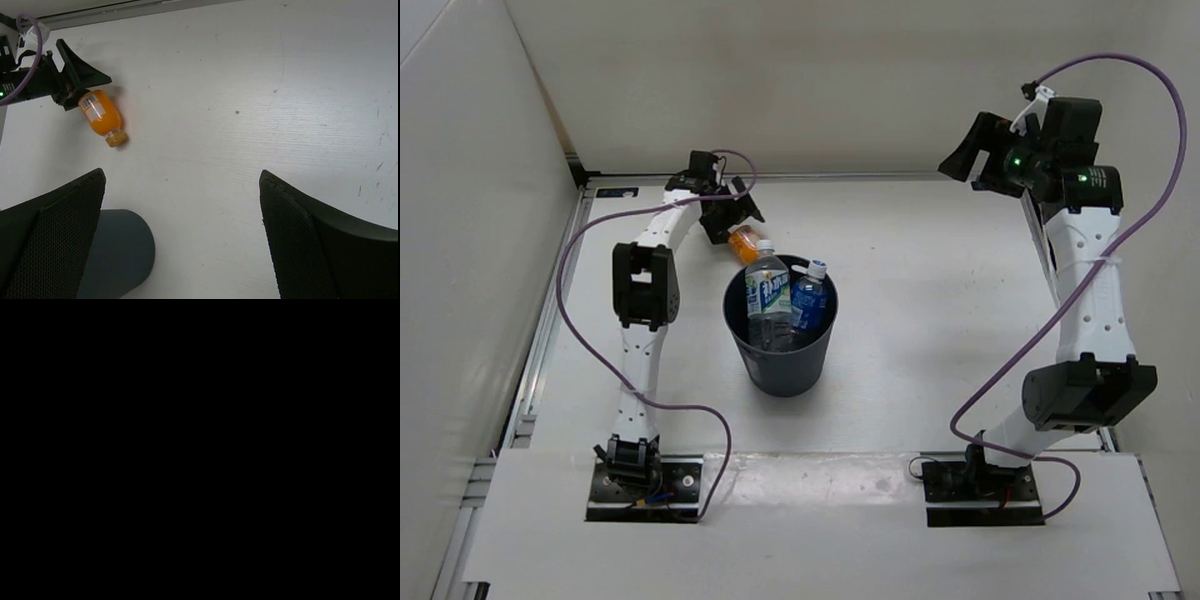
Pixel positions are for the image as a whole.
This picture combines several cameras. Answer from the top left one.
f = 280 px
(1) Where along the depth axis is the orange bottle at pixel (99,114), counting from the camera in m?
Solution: Approx. 0.562 m.
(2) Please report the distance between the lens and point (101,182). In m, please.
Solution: Approx. 0.144 m.
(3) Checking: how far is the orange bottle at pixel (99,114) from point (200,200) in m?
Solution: Approx. 0.267 m.
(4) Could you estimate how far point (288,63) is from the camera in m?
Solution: Approx. 0.475 m.
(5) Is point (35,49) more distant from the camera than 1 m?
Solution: No.
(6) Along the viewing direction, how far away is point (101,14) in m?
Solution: Approx. 0.687 m.
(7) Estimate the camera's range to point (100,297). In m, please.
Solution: Approx. 0.404 m.
